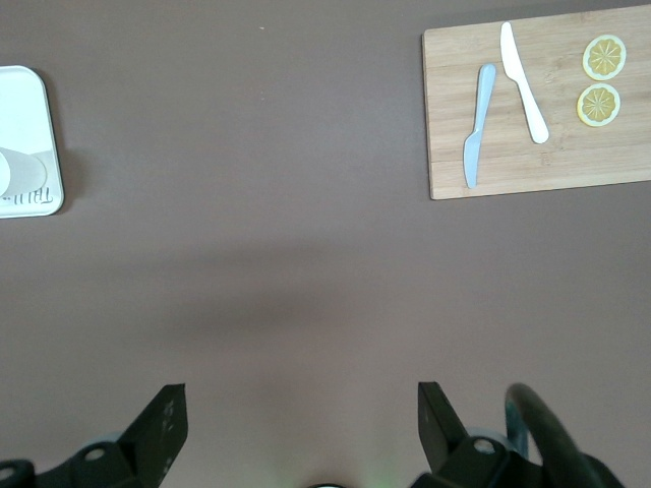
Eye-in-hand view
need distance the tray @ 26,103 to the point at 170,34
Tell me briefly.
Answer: 24.4 centimeters
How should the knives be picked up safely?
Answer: Grip them by the handles, away from the blades.
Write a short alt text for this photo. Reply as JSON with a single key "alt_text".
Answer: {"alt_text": "Overhead view of a grey-brown surface with a wooden board holding two knives and two lemon slices, a white tray at the left edge, and black gripper jaws at the bottom."}
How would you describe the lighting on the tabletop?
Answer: The lighting is soft and fairly even, with faint shadows and a dull sheen on the surface.
